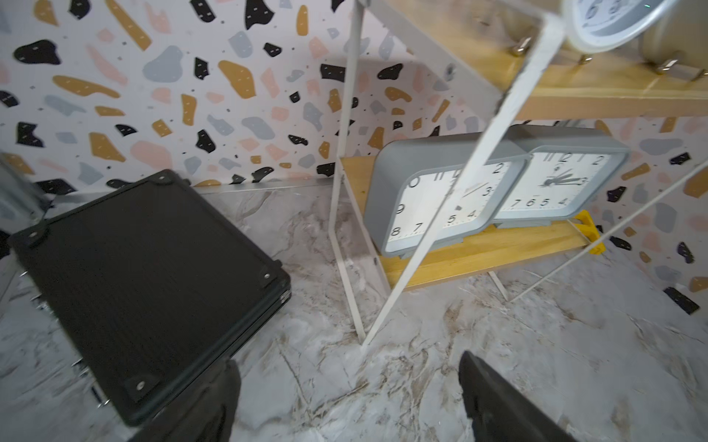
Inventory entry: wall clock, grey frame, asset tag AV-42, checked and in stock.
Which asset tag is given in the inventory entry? Asset tag AV-42
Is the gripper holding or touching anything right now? No, the gripper doesn't appear to be holding or touching anything.
quick q: the spot at pixel (60, 145) under 18 cm from the cam? Return JSON. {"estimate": false}
How far from the camera would you say the spot at pixel (616, 146) is in centimetres? Return JSON. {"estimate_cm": 26.3}
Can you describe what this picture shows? Two grey clocks sit on the lower level of a wood-and-white-metal shelf, beside a flat black case on a marble-patterned surface, with a colourful terrazzo-style wall behind.
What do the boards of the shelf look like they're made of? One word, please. Wood
Range to the black flat case at (146, 286) in centimetres? Return JSON. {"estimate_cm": 29.8}
